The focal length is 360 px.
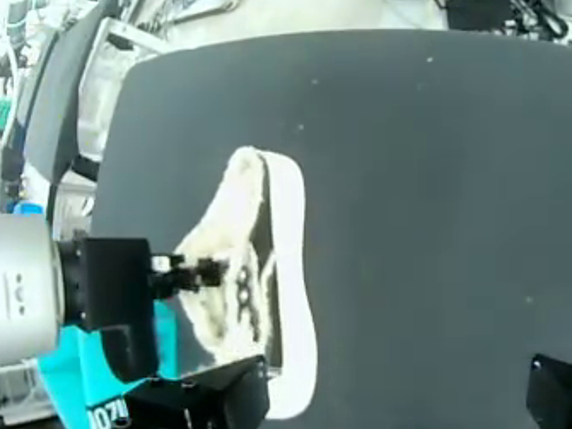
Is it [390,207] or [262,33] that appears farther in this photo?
[262,33]

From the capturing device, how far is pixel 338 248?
1.088ft

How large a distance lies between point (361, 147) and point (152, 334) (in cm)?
24.1

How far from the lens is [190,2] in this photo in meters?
1.893

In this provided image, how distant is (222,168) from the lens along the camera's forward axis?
17.55 inches

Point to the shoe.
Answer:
[258,269]

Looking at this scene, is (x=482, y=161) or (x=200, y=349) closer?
(x=482, y=161)

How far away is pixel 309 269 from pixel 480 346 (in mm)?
175

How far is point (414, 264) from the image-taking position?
11.20 inches

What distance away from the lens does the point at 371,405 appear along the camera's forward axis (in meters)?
0.299

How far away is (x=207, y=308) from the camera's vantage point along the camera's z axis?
31.8 cm

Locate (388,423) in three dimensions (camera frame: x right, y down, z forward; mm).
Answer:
(84, 194, 287)

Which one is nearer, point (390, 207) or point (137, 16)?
point (390, 207)

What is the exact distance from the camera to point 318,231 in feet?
1.140

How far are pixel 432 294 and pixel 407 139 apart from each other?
0.447 feet

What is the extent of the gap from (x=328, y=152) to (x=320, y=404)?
25.3cm

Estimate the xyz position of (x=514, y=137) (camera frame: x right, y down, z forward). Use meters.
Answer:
(0.176, -0.065, 0.239)

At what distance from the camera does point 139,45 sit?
4.151 ft
